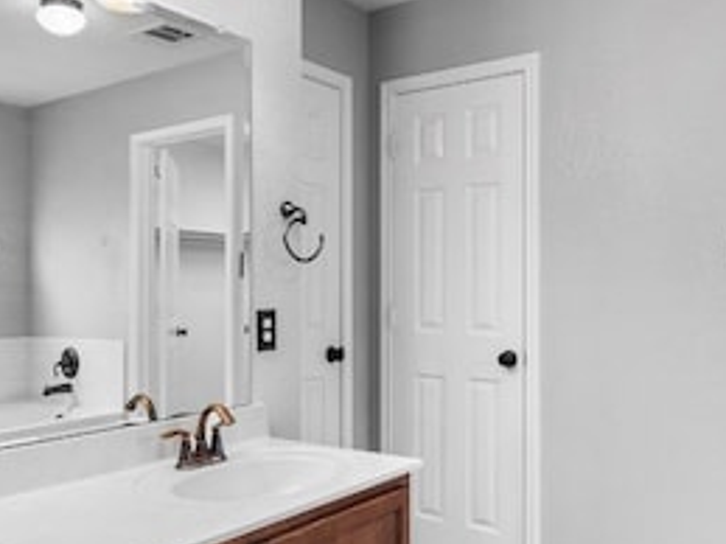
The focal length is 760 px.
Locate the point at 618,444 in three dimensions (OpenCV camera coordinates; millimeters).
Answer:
(950, 645, 2791)

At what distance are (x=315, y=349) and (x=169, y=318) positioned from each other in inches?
44.6

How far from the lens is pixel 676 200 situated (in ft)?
8.84

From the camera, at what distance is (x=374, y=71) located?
11.4 feet

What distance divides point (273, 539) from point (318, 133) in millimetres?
2003

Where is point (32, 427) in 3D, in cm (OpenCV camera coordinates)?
(-77, 36, 177)

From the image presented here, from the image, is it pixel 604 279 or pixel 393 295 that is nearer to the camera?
pixel 604 279

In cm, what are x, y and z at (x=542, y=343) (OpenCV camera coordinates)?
(71, 29, 297)

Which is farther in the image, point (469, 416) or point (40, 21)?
point (469, 416)

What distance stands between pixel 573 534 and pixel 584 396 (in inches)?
21.2

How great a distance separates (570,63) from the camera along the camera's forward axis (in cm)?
295

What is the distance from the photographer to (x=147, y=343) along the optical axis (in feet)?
6.63

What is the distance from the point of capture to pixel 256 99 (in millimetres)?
2348

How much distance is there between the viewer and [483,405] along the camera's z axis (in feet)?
10.3

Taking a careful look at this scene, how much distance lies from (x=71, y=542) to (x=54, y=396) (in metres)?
0.54

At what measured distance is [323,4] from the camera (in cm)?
326

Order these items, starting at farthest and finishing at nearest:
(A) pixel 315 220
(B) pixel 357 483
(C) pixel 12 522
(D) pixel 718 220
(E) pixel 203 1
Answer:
1. (A) pixel 315 220
2. (D) pixel 718 220
3. (E) pixel 203 1
4. (B) pixel 357 483
5. (C) pixel 12 522

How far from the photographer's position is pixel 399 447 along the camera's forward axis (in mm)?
3347

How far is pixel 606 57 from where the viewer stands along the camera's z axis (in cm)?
287

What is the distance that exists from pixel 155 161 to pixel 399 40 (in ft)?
5.55

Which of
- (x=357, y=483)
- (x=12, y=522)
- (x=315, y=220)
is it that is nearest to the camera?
(x=12, y=522)

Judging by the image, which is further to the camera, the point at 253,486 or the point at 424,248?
the point at 424,248

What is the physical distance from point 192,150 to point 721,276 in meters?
1.80
